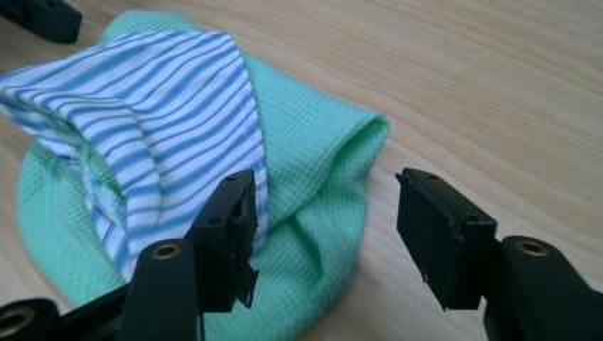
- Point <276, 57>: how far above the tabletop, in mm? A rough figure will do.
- 0 mm
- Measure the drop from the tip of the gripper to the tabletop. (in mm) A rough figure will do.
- 28 mm
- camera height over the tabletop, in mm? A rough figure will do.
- 130 mm
